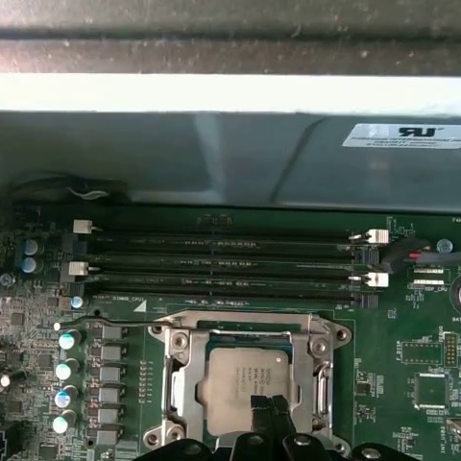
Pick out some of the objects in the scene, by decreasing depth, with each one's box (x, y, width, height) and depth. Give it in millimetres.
1. cylindrical capacitor: [23, 239, 19, 17], 194 mm
2. cylindrical capacitor: [21, 257, 21, 17], 194 mm
3. cylindrical capacitor: [70, 296, 14, 13], 191 mm
4. cylindrical capacitor: [59, 329, 23, 22], 189 mm
5. cylindrical capacitor: [55, 358, 25, 22], 188 mm
6. cylindrical capacitor: [52, 410, 25, 24], 187 mm
7. cylindrical capacitor: [55, 385, 24, 24], 187 mm
8. metal CPU socket bracket: [143, 310, 209, 144], 187 mm
9. black cable: [7, 171, 120, 31], 163 mm

